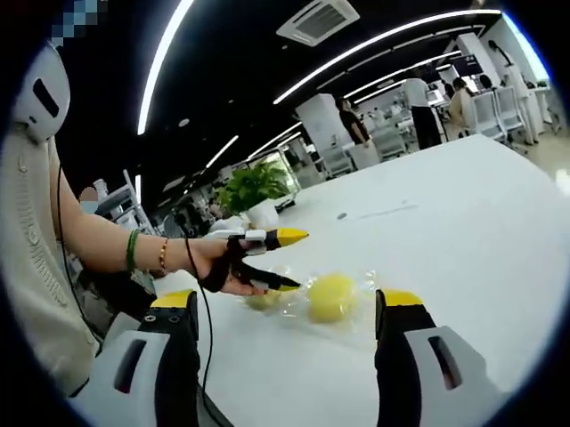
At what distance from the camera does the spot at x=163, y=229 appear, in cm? The depth is 464.8 centimetres.
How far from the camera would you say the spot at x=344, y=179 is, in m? Roughly 1.061 metres from the viewpoint.
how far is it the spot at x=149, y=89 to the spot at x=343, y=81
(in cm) I get 545.1 centimetres.
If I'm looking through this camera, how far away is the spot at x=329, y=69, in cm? The spot at x=329, y=69 sits about 388.8 centimetres away.
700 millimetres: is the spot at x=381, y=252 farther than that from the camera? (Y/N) N.
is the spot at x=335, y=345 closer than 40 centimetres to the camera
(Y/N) Y.
